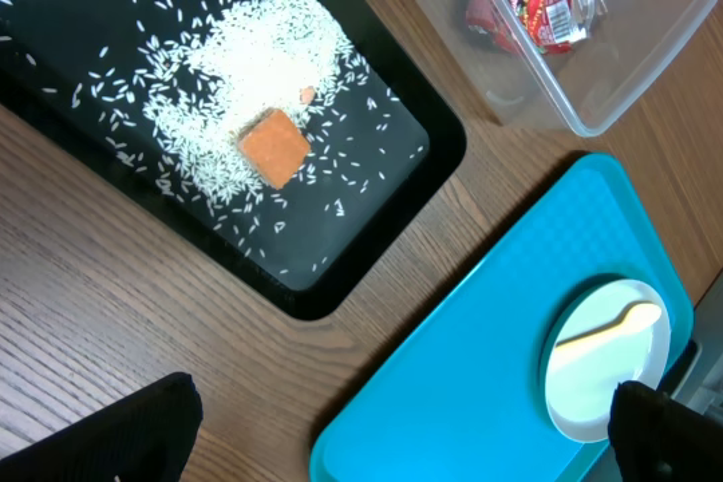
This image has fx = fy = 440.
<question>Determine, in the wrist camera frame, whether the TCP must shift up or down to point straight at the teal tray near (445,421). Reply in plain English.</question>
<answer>To aim directly at the teal tray near (445,421), the end effector must shift, in its own camera frame, down.</answer>
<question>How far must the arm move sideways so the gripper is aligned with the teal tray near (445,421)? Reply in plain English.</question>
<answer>To be in line with the teal tray near (445,421), the fingertips should slide 0.038 m right.</answer>
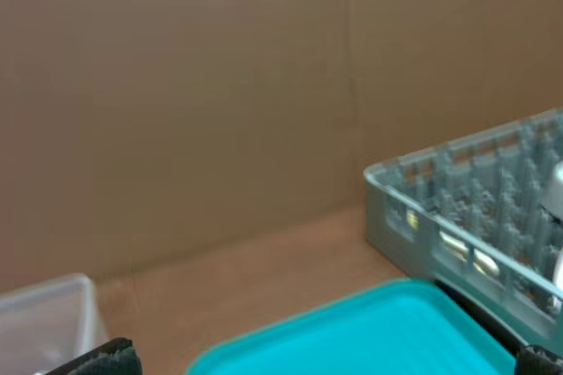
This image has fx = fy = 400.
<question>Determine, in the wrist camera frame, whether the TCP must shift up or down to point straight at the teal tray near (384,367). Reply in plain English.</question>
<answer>To aim directly at the teal tray near (384,367), the end effector must shift, in its own camera frame, down.</answer>
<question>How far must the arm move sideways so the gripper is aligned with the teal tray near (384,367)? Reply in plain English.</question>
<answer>To be in line with the teal tray near (384,367), the fingertips should slide 0.057 m right.</answer>
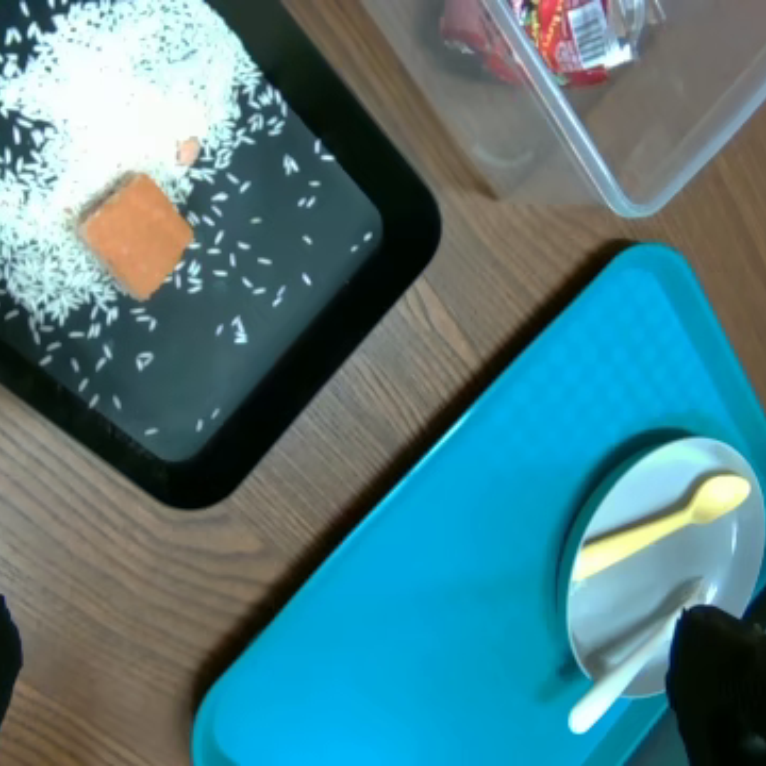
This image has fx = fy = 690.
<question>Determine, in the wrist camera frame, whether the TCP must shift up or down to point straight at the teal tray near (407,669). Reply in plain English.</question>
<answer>To aim directly at the teal tray near (407,669), the end effector must shift, in its own camera frame, down.</answer>
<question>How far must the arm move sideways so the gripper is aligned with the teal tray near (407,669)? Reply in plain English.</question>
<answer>To be in line with the teal tray near (407,669), the fingertips should slide 0.038 m right.</answer>
